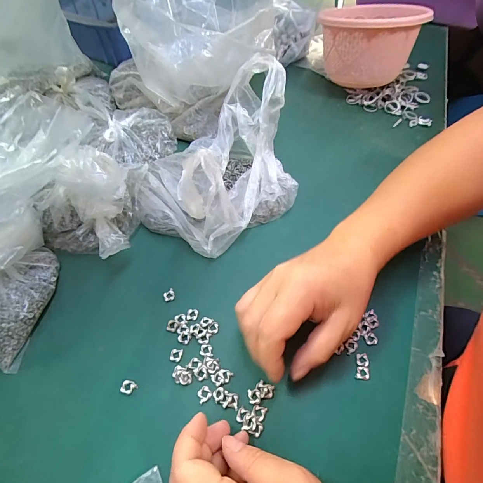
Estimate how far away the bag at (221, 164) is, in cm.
33.7
